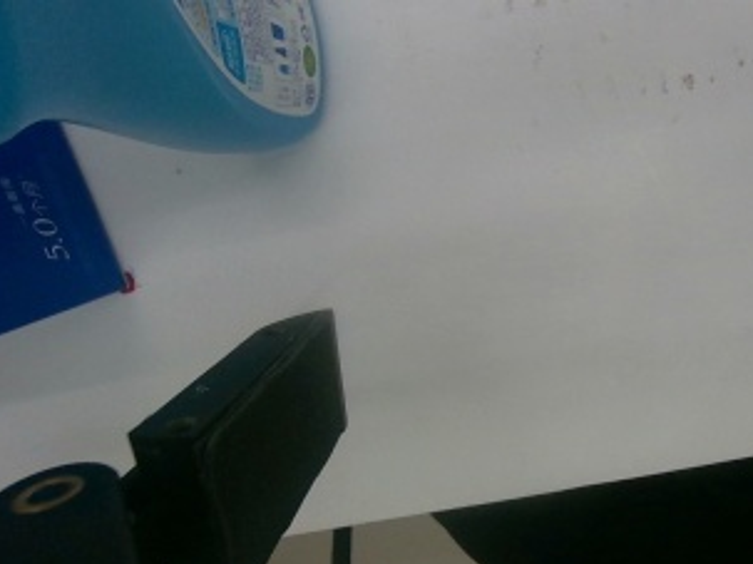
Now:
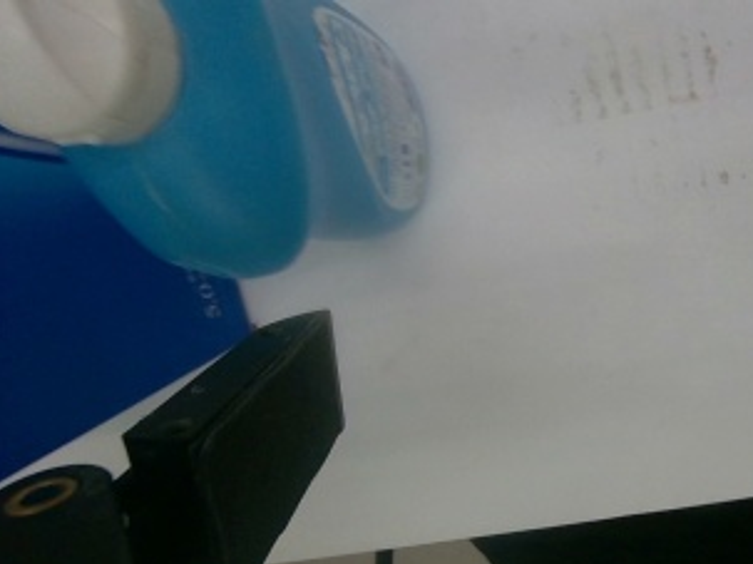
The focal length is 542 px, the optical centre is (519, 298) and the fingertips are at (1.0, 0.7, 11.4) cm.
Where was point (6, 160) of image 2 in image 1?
out of view
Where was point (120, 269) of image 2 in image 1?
out of view
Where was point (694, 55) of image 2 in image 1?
out of view
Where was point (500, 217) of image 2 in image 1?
[420, 131]
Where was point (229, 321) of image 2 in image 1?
[87, 266]
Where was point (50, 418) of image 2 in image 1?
out of view
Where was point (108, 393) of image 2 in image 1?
out of view
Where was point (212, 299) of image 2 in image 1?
[55, 237]
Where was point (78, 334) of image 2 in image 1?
out of view
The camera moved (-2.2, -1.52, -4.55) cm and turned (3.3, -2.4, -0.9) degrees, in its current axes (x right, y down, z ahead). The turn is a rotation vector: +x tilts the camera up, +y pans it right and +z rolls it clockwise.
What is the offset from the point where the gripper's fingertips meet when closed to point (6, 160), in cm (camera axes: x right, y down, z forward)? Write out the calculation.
Same point in image 1: out of view, so can't triangulate
Depth by eye ≈ 16.0 cm
Right of the camera ≈ -15.3 cm
Down from the camera ≈ -4.1 cm
Offset = (right, down, depth) − fingertips = (-15.3, -4.1, 16.0) − (1.0, 0.7, 11.4) = (-16.3, -4.8, 4.6) cm
Would the fingertips close on that exact spot? no
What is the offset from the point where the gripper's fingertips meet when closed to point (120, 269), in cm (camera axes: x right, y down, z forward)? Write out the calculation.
Same point in image 1: out of view, so can't triangulate
Depth by eye ≈ 19.6 cm
Right of the camera ≈ -14.6 cm
Down from the camera ≈ -1.1 cm
Offset = (right, down, depth) − fingertips = (-14.6, -1.1, 19.6) − (1.0, 0.7, 11.4) = (-15.6, -1.8, 8.2) cm
Would the fingertips close on that exact spot? no
